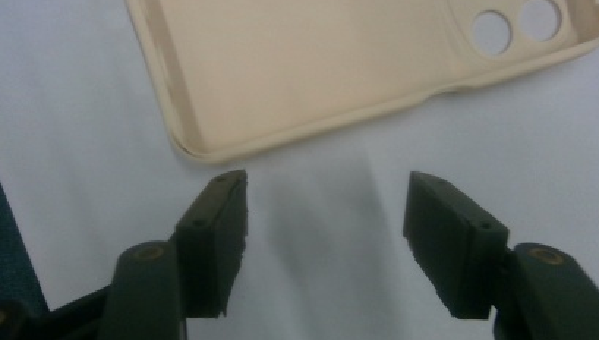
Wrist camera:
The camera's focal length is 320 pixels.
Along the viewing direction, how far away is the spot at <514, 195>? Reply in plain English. I'd say 4.9 inches.
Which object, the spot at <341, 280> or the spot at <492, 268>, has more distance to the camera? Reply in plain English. the spot at <341, 280>
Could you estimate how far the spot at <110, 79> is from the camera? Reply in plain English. Around 4.5 inches.
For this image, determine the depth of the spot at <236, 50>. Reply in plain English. About 4.6 inches from the camera.
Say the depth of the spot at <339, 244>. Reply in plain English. Somewhere near 4.8 inches.
